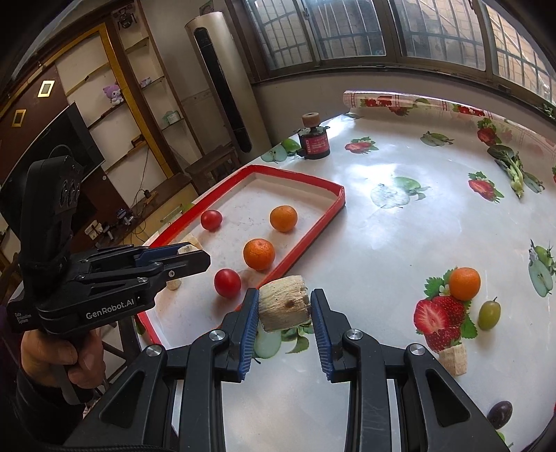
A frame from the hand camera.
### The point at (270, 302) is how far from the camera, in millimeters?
The camera is 114 mm from the point at (270, 302).

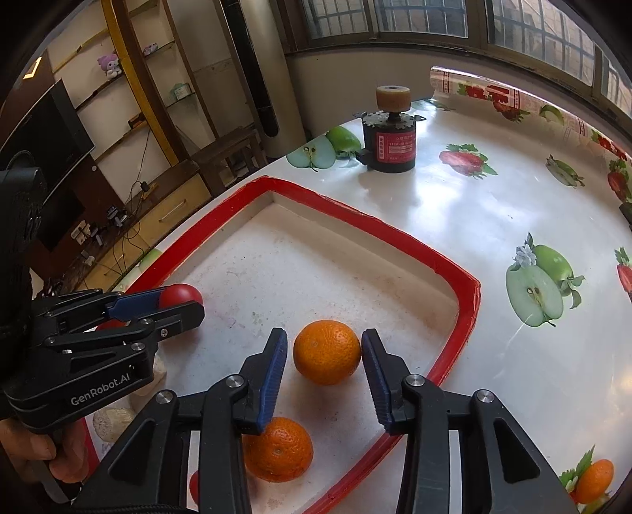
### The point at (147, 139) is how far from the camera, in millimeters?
The camera is 1250 mm from the point at (147, 139).

